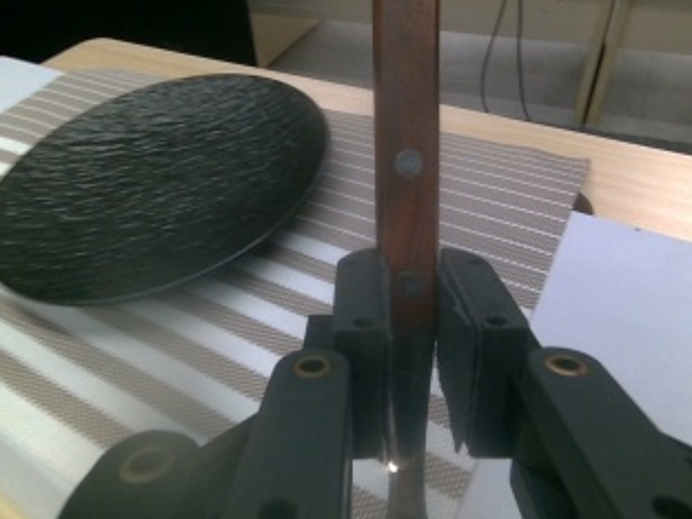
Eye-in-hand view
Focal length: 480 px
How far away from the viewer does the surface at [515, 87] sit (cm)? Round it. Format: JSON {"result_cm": 134}
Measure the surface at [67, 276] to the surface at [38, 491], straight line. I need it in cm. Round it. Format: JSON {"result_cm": 10}
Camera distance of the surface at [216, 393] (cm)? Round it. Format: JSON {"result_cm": 21}
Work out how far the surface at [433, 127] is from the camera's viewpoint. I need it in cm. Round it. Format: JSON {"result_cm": 9}
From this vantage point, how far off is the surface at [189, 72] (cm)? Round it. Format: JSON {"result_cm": 47}
